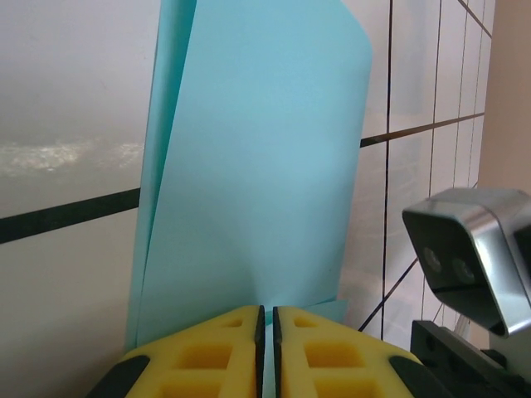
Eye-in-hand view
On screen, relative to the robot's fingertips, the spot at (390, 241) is higher.
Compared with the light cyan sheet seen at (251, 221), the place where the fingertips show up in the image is lower.
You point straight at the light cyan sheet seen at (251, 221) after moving 5 millimeters to the left and 24 millimeters up.
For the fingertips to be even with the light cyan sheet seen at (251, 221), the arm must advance 15 millimeters.
